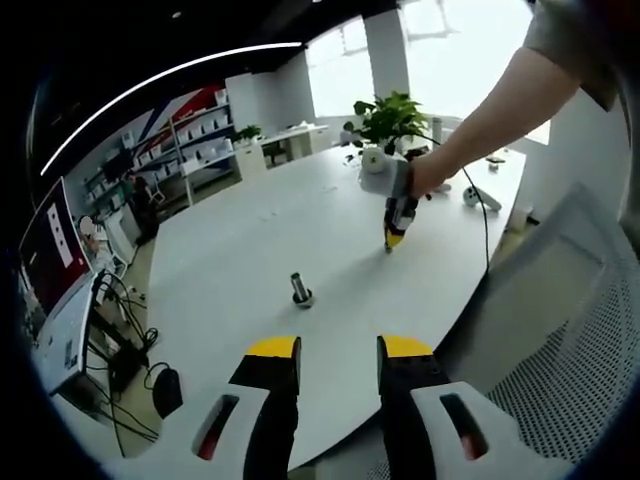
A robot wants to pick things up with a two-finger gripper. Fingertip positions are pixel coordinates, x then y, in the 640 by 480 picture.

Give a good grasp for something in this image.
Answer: [[289, 290], [312, 288]]

